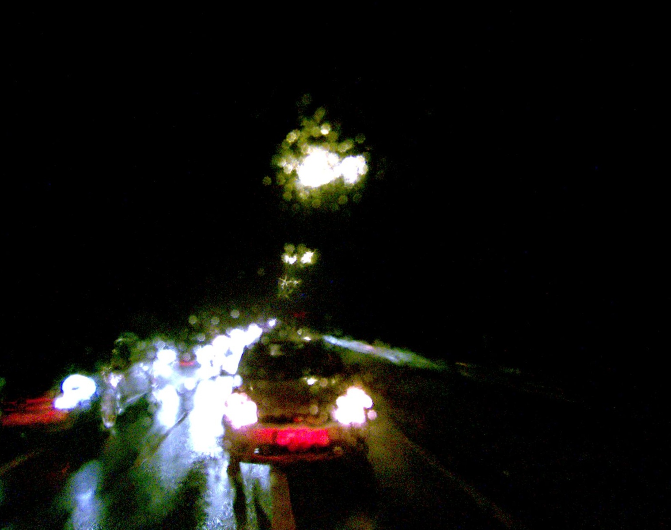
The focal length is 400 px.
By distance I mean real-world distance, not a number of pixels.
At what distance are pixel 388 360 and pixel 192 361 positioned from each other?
628 cm

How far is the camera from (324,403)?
4.14 meters

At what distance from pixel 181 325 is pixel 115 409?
5552cm

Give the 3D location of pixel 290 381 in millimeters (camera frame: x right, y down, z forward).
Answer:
(-627, 1663, 5668)

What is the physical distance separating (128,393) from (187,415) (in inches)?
47.8

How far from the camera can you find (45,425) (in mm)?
4648

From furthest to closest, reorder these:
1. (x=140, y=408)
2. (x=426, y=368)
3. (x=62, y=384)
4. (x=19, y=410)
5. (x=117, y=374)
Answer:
(x=426, y=368)
(x=140, y=408)
(x=117, y=374)
(x=62, y=384)
(x=19, y=410)

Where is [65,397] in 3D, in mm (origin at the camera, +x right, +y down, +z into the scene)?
(-3758, 1806, 4892)

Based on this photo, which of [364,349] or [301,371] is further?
[364,349]

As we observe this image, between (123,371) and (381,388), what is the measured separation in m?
6.23

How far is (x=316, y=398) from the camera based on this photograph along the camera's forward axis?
4368 millimetres

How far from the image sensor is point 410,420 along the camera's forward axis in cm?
681

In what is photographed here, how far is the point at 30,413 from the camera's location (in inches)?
183

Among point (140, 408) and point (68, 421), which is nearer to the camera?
point (68, 421)

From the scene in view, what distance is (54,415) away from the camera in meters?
4.70

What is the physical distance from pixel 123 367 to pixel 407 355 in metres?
6.92

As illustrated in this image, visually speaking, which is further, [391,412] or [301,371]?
[391,412]

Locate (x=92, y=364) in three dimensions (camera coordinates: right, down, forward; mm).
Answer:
(-5267, 2083, 7836)

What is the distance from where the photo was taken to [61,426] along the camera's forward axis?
471cm

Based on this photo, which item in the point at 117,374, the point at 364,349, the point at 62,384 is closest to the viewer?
the point at 62,384

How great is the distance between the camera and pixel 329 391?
15.0 ft

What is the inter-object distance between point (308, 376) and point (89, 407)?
10.8 feet

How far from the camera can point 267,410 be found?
3968 mm
